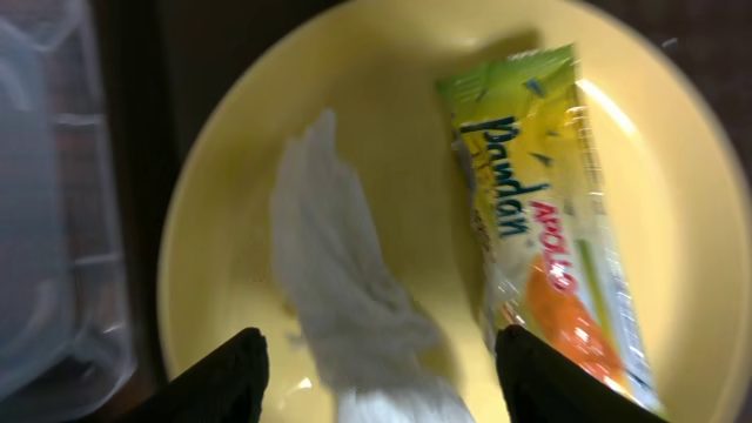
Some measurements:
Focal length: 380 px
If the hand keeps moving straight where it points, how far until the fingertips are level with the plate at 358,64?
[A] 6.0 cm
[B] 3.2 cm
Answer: [A]
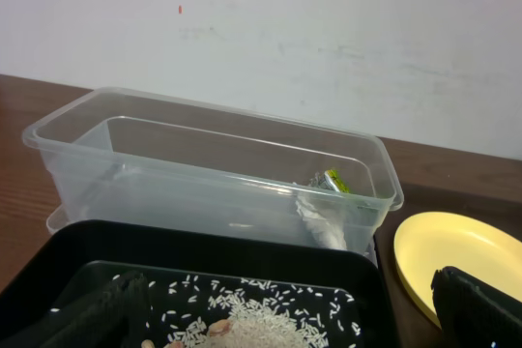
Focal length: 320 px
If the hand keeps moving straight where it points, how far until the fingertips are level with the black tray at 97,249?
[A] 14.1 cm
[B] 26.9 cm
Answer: [A]
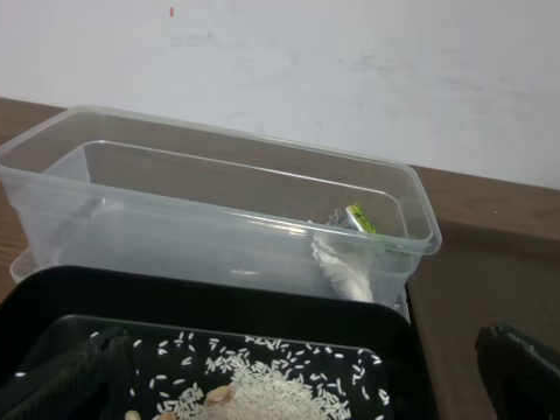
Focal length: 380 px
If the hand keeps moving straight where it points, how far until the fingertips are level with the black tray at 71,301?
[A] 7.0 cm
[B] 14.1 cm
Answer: [B]
